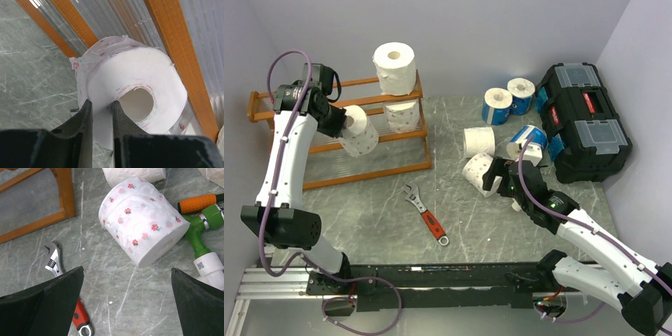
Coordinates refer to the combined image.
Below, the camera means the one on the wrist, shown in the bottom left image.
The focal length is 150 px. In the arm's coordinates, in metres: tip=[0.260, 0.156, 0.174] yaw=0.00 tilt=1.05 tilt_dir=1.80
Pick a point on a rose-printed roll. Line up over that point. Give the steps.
Rose-printed roll: at (141, 220)
Where the gripper would land: (160, 271)
Error right in the picture ≈ -0.002 m
Error up in the picture ≈ 0.071 m
Picture right, in the arm's axes = (cos(yaw), sin(yaw)) = (cos(0.00), sin(0.00)) = (1.000, 0.000)
Picture up, in the arm's axes = (-sin(yaw), cos(yaw)) = (0.000, 1.000)
Move = error right × picture right + error up × picture up = -0.002 × (1.000, 0.000) + 0.071 × (0.000, 1.000) = (-0.002, 0.071) m
New position = tip + move = (0.260, 0.156) + (-0.002, 0.071) = (0.258, 0.227) m
Length of the move = √((-0.002)² + 0.071²) = 0.071 m
Lined up to begin with (within 0.02 m)? 0.071 ≥ 0.02, so no
